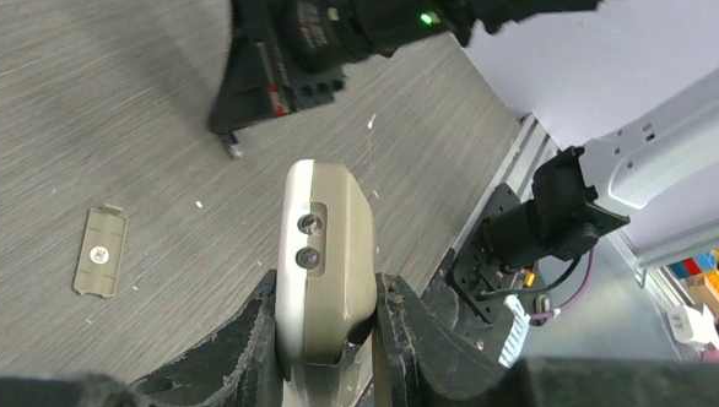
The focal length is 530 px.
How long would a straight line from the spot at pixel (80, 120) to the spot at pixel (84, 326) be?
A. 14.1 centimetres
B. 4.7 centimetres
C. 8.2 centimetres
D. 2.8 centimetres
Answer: A.
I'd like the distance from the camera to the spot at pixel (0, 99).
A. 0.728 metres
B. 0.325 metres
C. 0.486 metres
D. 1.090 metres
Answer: B.
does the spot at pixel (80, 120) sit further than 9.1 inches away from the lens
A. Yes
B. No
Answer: A.
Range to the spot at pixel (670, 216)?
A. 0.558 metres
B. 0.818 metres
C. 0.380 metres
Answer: B.
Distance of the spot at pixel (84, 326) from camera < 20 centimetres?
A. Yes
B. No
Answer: B.
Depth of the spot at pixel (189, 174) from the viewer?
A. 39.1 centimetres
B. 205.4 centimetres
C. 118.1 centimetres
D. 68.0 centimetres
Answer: A.
